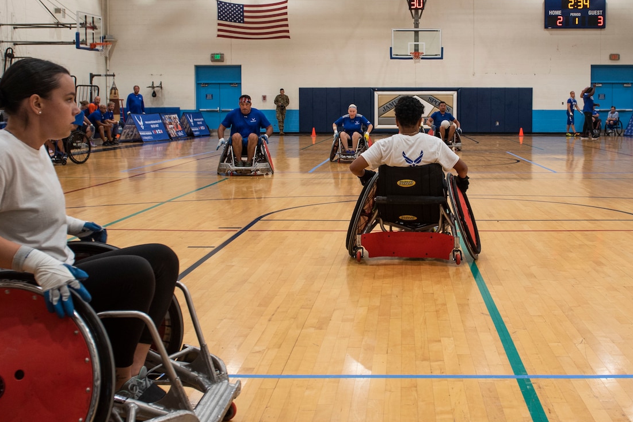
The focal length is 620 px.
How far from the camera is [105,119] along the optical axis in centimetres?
1984

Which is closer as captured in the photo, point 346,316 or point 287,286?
point 346,316

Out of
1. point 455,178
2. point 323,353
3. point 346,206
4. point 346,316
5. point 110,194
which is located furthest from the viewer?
point 110,194

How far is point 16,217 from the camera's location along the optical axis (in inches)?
80.3

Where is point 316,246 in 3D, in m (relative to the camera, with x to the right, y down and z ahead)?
(0.01, 0.30, 5.58)

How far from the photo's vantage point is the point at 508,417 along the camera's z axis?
7.89ft

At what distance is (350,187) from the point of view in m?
9.33

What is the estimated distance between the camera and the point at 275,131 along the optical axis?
25291 millimetres

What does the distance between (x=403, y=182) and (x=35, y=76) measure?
10.0 ft

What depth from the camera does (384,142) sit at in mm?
4767

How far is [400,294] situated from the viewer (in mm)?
4114

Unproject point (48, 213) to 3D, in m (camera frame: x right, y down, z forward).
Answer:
(-0.83, 0.00, 2.09)

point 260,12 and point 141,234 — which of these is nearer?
point 141,234

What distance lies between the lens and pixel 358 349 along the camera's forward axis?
3184mm

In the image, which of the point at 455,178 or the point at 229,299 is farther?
the point at 455,178

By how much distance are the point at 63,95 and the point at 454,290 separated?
283 cm

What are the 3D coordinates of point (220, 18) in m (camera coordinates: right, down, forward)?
(-3.54, -7.22, 23.25)

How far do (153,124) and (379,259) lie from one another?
692 inches

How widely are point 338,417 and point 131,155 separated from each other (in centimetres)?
1442

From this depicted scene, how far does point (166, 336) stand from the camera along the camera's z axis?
2.58 m

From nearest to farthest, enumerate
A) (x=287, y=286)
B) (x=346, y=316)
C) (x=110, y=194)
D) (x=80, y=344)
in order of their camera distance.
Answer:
(x=80, y=344), (x=346, y=316), (x=287, y=286), (x=110, y=194)

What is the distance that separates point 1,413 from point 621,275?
154 inches

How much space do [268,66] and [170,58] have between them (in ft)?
12.6
